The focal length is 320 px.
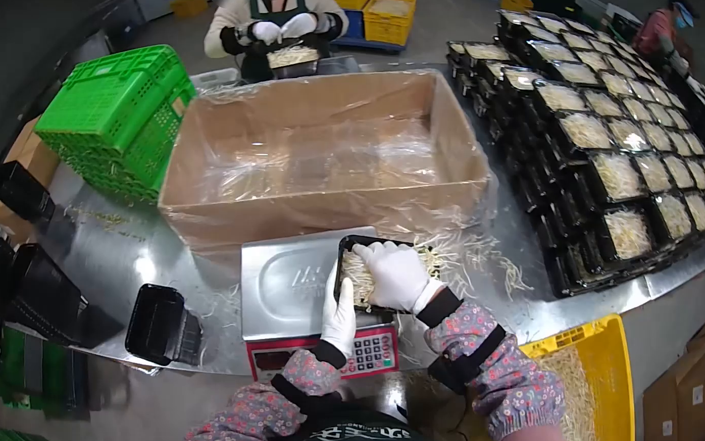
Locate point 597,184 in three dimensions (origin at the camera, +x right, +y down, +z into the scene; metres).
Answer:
(0.511, -0.071, 0.501)

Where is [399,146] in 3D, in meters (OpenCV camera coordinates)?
(0.140, -0.218, 0.910)

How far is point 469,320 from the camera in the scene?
1.251 ft

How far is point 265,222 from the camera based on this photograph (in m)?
0.65

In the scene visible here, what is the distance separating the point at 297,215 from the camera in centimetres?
64.0

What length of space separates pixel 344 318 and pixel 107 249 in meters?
0.81

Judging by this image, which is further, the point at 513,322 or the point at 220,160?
the point at 220,160

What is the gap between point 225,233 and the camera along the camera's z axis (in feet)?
2.24

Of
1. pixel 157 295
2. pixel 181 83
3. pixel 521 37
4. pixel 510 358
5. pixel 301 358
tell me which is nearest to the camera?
pixel 510 358

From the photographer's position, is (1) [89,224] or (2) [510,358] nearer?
(2) [510,358]

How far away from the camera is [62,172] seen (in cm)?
88.6

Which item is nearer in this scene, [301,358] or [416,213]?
[301,358]

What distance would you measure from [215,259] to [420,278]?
0.55m

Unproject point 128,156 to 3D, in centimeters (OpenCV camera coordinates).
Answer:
(-56.8, -16.4, 64.1)

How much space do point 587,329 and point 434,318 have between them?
1.606 ft

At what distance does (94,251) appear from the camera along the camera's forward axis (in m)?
0.75

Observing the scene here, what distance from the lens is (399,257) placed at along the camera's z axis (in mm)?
458

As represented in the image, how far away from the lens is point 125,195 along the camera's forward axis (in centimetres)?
84.9

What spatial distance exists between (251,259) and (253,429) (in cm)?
37.8

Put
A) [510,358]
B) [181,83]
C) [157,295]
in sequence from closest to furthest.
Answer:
[510,358], [157,295], [181,83]

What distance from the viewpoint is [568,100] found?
23.94 inches

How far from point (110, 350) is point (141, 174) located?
1.643 ft

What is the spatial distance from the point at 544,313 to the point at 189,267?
0.92 metres
